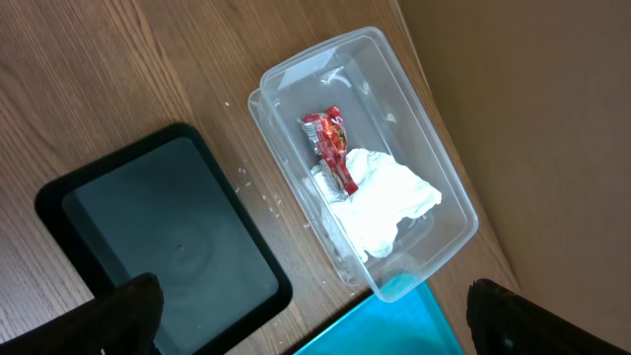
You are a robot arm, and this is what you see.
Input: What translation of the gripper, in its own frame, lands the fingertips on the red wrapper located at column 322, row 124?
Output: Right 0.8 centimeters, down 6.2 centimeters and forward 38.1 centimeters.
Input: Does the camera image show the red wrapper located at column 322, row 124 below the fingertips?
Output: No.
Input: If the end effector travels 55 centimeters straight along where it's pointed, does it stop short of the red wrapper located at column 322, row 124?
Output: No.
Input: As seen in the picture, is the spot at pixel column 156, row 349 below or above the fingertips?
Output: Below.
